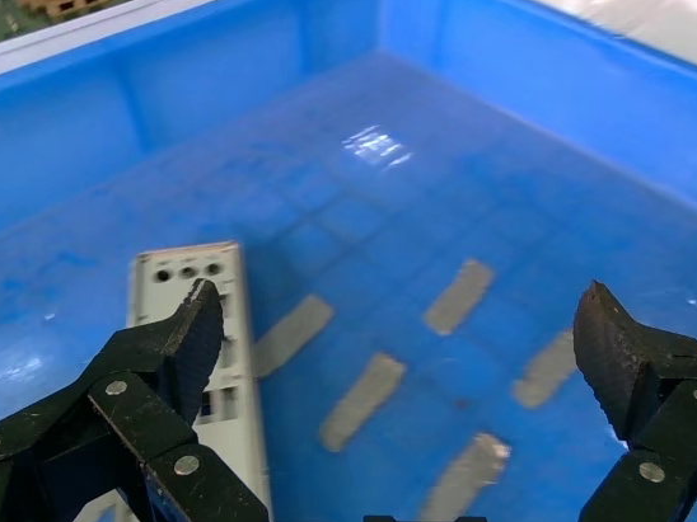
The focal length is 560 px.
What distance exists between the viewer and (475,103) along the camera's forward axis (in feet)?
1.243

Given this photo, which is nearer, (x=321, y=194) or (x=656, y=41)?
(x=321, y=194)

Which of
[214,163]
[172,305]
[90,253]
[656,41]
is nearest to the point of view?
[172,305]

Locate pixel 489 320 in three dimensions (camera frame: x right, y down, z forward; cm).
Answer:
(6.6, 2.8, 25.6)

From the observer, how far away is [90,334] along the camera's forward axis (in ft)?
0.812

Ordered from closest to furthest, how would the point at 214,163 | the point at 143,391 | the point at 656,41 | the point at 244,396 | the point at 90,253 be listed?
the point at 143,391
the point at 244,396
the point at 90,253
the point at 214,163
the point at 656,41

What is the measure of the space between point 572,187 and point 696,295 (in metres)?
0.092

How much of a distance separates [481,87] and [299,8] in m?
0.131

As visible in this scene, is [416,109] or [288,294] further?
[416,109]

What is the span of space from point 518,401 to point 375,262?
0.319 feet

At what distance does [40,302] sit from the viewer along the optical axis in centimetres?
25.8

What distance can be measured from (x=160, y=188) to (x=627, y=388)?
0.262 m

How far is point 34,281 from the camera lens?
0.266 meters

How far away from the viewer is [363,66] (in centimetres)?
40.5

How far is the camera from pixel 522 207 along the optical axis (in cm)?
30.8

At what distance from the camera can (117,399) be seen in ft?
0.344

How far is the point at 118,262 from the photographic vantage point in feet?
0.904

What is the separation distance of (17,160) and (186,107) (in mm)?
96

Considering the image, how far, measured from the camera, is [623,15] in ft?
1.721

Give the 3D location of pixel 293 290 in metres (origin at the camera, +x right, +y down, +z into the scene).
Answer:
(-0.026, 0.014, 0.267)

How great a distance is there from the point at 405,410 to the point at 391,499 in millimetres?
36

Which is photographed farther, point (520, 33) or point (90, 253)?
point (520, 33)

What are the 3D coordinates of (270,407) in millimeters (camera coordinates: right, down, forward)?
(-32, 59, 225)
